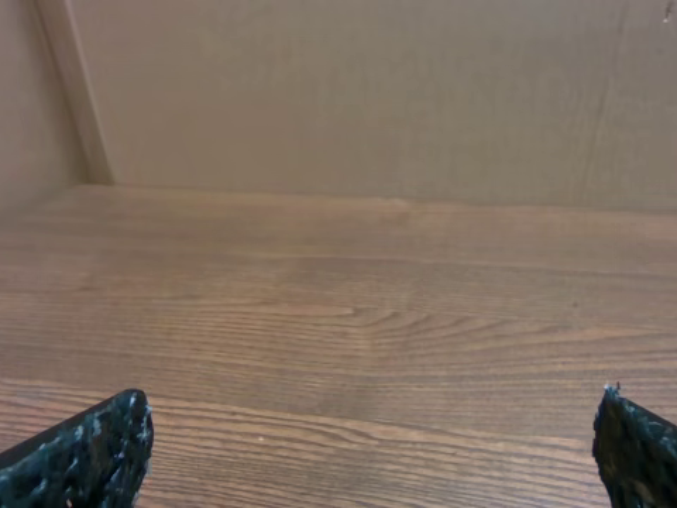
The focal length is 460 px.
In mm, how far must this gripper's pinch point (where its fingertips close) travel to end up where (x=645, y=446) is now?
50

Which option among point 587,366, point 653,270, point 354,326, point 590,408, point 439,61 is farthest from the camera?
point 439,61

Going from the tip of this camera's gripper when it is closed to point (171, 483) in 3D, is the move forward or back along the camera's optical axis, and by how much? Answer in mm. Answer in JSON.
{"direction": "forward", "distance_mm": 181}

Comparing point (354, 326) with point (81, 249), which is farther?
point (81, 249)

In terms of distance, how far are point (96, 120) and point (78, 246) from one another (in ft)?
0.735

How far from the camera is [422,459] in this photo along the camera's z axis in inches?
10.78

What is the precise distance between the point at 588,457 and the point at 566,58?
434mm

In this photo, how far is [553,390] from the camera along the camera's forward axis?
311mm

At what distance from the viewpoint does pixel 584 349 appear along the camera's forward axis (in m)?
0.345

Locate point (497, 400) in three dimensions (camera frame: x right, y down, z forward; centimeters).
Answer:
(11.0, 10.1, 30.9)

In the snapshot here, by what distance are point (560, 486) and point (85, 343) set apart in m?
0.369

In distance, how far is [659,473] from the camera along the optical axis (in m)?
0.071

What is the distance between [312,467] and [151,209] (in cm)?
46.3

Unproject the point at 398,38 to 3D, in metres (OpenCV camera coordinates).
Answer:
(0.071, -0.252, 0.533)

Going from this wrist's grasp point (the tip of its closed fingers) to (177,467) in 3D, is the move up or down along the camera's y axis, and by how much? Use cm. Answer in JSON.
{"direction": "down", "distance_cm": 9.5}

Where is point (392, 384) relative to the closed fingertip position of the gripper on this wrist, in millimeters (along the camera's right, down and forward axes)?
(32, 60, 234)

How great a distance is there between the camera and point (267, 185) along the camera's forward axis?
0.662 metres

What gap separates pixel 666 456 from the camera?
2.68 inches

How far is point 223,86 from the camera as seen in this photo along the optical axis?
609 mm

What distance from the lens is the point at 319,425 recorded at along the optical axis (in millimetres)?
303

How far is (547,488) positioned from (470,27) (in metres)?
0.471

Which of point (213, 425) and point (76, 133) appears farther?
point (76, 133)

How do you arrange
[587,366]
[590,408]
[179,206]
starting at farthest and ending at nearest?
1. [179,206]
2. [587,366]
3. [590,408]

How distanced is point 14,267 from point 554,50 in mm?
638

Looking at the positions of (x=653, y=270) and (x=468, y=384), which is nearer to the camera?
(x=468, y=384)

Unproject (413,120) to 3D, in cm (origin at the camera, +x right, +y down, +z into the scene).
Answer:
(9.6, -16.8, 57.2)

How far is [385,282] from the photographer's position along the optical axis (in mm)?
444
